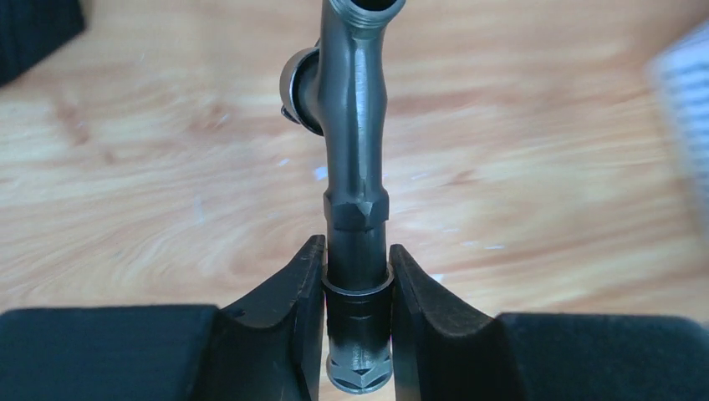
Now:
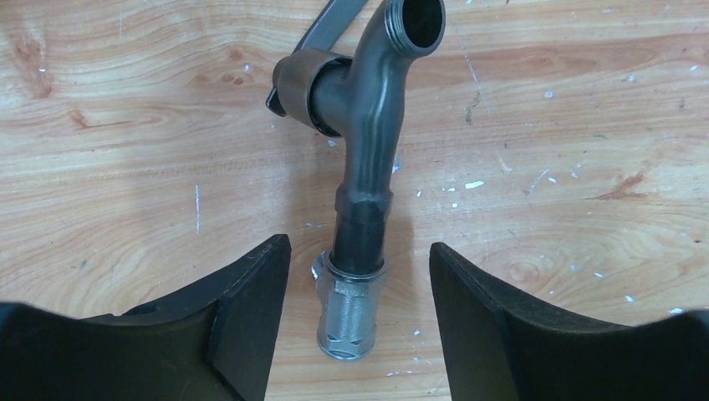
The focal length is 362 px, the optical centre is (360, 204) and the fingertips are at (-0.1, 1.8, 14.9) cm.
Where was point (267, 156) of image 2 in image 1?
[243, 172]
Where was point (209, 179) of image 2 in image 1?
[204, 190]
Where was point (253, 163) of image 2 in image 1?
[234, 177]
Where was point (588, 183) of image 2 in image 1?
[439, 176]
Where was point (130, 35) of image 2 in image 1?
[142, 99]
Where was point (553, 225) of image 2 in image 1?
[422, 202]
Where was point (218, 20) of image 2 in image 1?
[204, 87]
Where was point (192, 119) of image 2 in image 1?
[188, 152]
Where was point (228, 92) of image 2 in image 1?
[213, 134]
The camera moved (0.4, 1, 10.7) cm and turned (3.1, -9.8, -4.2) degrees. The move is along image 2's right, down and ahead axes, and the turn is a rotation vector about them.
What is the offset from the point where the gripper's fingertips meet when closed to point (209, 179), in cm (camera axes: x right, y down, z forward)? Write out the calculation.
In image 1: (204, 190)
Lens distortion: small
With the camera's turn undone = (204, 190) rotated by (-3.1, 9.8, 4.2) degrees = (274, 201)
Disparity in x = 274 - 209 = 65 px
Pixels from centre = 274 - 360 = -86 px
Depth = (focal length * move right - pixels from centre * move ahead) / disparity = (362 * 0.4 - (-86) * 10.7) / 65 = (144.8 - (-920.2)) / 65 = 1065 / 65 = 16.4 cm
Right of the camera = (x - centre x) * depth / focal length = (209 - 360) * 16.4 / 362 = -6.8 cm
Down from the camera = (y - centre y) * depth / focal length = (179 - 204) * 16.4 / 362 = -1.1 cm
From the fingertips = (right, down, depth) - fingertips = (-6.8, -1.1, 16.4) - (-0.1, 1.8, 14.9) = (-6.7, -2.9, 1.5) cm
Would closing now pinch that exact spot? no
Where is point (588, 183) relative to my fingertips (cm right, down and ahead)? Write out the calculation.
In image 1: (439, 176)
Lens distortion: small
With the camera's turn undone = (439, 176) rotated by (-3.1, 9.8, 4.2) degrees = (508, 203)
Disparity in x = 508 - 588 = -80 px
Pixels from centre = 508 - 360 = 148 px
Depth = (focal length * move right - pixels from centre * move ahead) / disparity = (362 * 0.4 - 148 * 10.7) / (-80) = (144.8 - 1583.6) / (-80) = -1438.8 / (-80) = 18.0 cm
Right of the camera = (x - centre x) * depth / focal length = (588 - 360) * 18.0 / 362 = 11.3 cm
Down from the camera = (y - centre y) * depth / focal length = (183 - 204) * 18.0 / 362 = -1.0 cm
From the fingertips = (right, down, depth) - fingertips = (11.3, -1.0, 18.0) - (-0.1, 1.8, 14.9) = (11.4, -2.8, 3.1) cm
Would closing now pinch that exact spot? no
